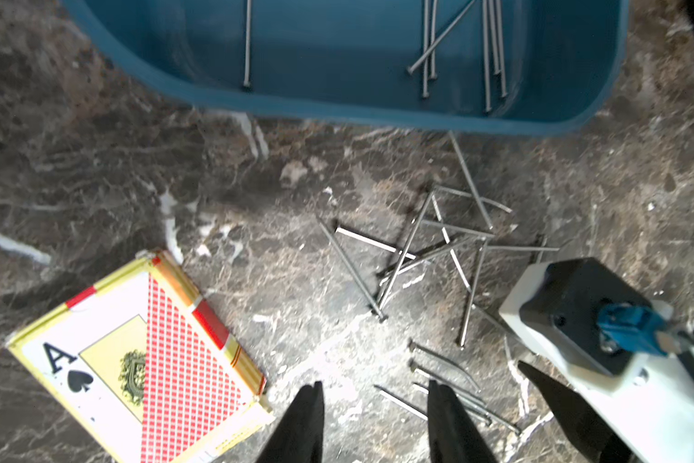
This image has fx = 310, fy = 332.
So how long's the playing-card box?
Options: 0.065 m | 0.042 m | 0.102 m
0.102 m
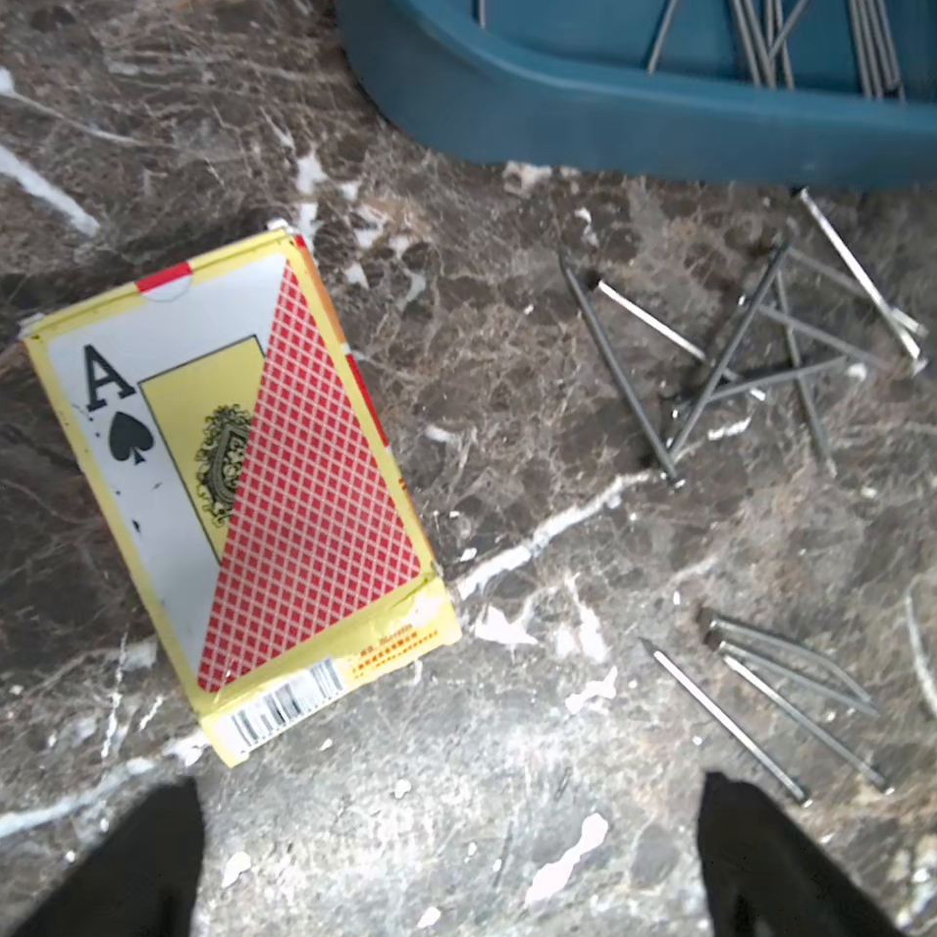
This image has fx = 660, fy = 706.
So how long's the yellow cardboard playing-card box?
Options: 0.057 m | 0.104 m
0.104 m
